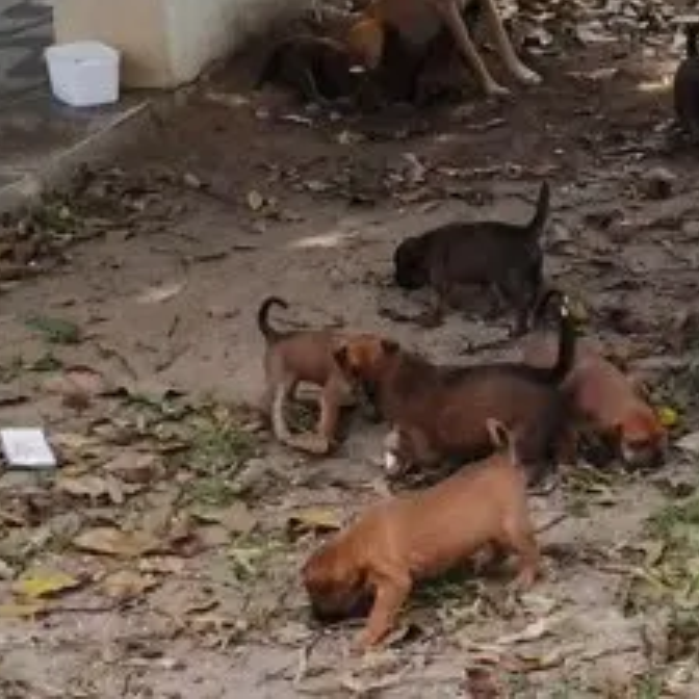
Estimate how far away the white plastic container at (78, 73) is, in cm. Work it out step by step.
Edges: (47, 73), (120, 73)
Physical size ≈ 25.3 cm
Size in the image = 120 - 47 = 73 px
Focal length ≈ 2500 px
Depth = focal length * physical size / size in the image = 2500 * 25.3 / 73 = 866.4 cm
